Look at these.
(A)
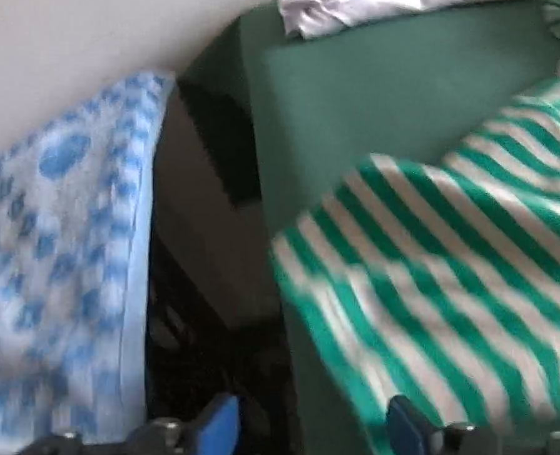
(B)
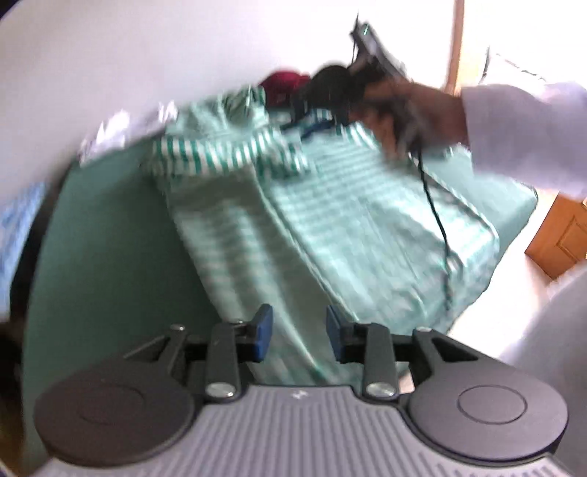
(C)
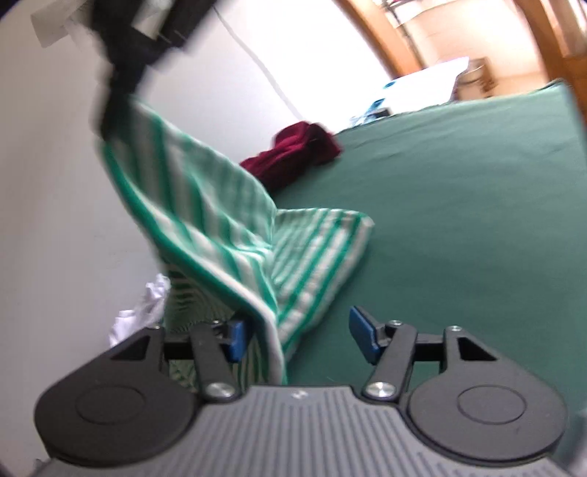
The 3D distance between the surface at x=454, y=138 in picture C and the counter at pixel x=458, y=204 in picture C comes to 12 cm.
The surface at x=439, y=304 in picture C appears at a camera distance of 16 cm.
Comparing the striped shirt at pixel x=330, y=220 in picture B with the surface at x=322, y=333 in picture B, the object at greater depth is the striped shirt at pixel x=330, y=220 in picture B.
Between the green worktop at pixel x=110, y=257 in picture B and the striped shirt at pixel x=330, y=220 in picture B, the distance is 27 cm.
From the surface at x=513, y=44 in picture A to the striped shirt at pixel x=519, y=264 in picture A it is 25 cm.
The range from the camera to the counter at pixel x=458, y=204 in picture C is 21 cm.
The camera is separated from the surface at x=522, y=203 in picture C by 16 cm.
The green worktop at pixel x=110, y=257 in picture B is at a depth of 27 cm.
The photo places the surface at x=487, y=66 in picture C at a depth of 159 cm.
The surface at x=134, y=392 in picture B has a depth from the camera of 5 cm.
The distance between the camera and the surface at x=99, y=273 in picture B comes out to 25 cm.
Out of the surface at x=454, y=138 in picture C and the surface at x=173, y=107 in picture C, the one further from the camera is the surface at x=173, y=107 in picture C.
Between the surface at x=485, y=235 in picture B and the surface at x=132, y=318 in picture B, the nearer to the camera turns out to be the surface at x=132, y=318 in picture B.
